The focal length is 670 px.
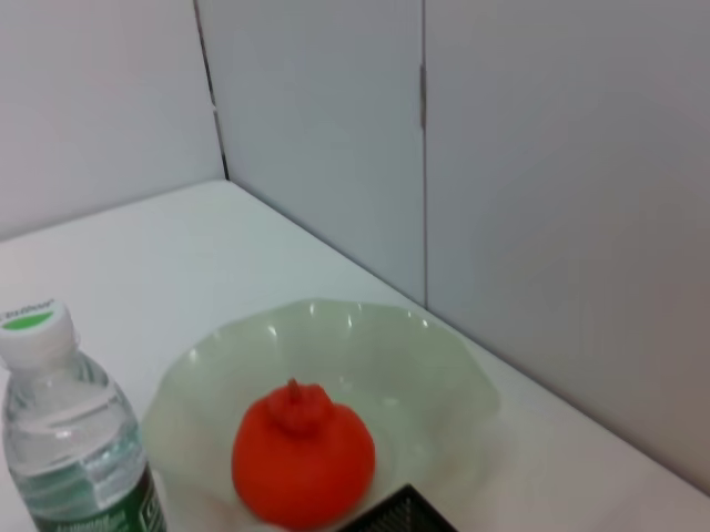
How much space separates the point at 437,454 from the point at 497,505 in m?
0.048

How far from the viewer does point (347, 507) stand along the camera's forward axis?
39.3 cm

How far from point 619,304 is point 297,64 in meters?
0.372

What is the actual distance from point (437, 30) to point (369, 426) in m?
0.276

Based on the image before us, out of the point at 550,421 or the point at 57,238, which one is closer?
the point at 550,421

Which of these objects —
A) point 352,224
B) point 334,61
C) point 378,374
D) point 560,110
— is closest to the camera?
point 560,110

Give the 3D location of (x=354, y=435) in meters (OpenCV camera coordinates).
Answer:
(-0.005, 0.099, 0.398)

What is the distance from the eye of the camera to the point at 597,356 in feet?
1.464

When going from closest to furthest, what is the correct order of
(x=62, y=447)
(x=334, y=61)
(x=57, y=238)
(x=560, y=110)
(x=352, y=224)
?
(x=62, y=447), (x=560, y=110), (x=334, y=61), (x=352, y=224), (x=57, y=238)

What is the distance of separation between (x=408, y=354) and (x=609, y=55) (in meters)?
0.235

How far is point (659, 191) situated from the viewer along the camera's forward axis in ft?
1.198

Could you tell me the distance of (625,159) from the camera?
37.5 cm

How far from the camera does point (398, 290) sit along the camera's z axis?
622mm

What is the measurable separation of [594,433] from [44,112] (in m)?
0.623

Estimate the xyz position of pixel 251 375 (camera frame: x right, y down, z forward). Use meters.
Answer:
(-0.080, 0.078, 0.485)

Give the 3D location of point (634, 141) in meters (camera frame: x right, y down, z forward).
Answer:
(0.147, -0.068, 0.367)

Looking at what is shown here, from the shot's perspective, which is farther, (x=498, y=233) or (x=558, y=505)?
(x=498, y=233)

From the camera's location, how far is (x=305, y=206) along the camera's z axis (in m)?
0.722

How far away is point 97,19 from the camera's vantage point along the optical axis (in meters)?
0.709

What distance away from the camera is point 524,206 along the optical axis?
1.481 ft

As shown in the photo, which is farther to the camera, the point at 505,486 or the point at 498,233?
the point at 498,233

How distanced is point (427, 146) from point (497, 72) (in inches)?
3.81

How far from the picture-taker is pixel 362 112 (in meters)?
0.570
